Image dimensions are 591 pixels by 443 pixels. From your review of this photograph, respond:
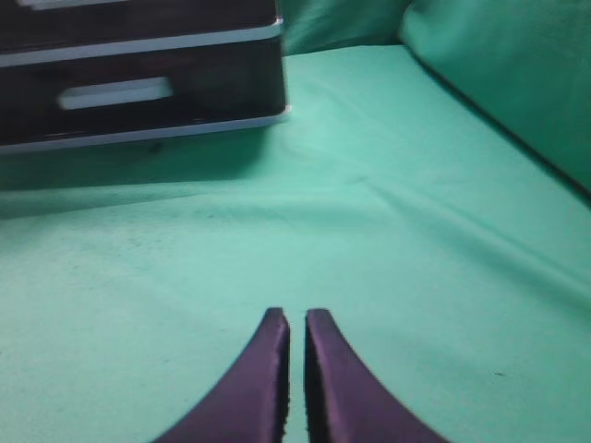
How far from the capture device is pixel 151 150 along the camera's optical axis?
0.445 m

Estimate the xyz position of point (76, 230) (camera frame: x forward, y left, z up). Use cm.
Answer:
(36.1, 17.5, -2.0)

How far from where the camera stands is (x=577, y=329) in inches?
10.17

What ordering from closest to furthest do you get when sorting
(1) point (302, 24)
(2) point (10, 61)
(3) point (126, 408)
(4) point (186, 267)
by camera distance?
1. (3) point (126, 408)
2. (4) point (186, 267)
3. (2) point (10, 61)
4. (1) point (302, 24)

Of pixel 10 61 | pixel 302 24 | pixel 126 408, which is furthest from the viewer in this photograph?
pixel 302 24

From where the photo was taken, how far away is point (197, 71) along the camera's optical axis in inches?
17.31

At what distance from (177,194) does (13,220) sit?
134 millimetres

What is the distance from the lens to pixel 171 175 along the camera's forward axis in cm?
40.8

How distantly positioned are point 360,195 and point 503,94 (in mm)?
175

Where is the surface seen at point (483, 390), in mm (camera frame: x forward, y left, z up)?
(236, -96, -96)

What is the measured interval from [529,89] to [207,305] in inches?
12.57

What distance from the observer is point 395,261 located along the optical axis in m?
0.307

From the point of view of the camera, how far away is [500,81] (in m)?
0.422

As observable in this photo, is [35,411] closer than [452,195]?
Yes

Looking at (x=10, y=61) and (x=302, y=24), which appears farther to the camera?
(x=302, y=24)

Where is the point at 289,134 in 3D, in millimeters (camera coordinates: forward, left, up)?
(446, 8, 69)

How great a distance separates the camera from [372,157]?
1.319 ft

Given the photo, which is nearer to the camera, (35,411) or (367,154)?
(35,411)

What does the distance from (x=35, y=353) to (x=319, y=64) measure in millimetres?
439

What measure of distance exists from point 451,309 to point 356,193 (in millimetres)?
124

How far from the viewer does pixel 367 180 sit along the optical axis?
1.239 ft

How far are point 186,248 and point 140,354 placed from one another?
0.285 feet

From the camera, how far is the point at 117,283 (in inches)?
12.36
